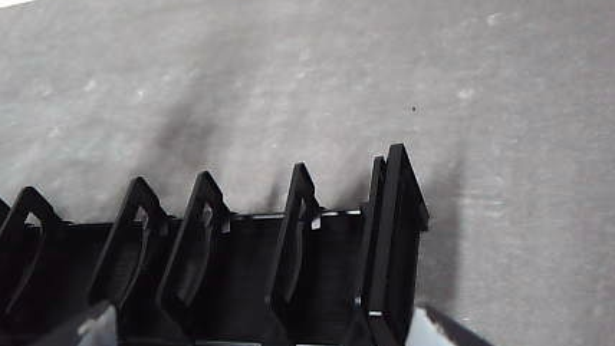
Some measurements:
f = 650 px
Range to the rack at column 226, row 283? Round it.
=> 18 inches
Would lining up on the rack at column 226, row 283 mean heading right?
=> no
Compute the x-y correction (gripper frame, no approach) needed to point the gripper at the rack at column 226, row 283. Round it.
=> left by 1 inch / down by 6 inches
